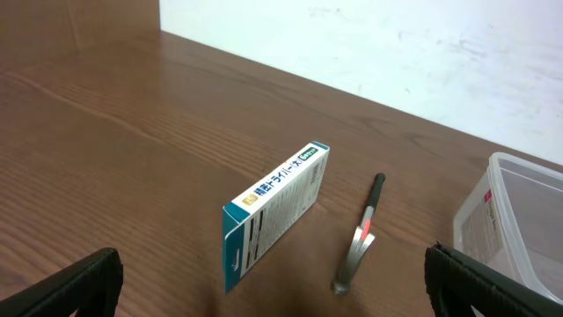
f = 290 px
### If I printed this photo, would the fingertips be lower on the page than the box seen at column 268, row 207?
yes

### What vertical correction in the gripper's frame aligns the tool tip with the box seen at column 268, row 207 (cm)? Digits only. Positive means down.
6.2

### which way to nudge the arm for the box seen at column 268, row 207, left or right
left

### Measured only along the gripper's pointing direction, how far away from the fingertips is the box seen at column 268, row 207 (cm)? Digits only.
11.7

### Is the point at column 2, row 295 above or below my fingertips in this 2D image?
below

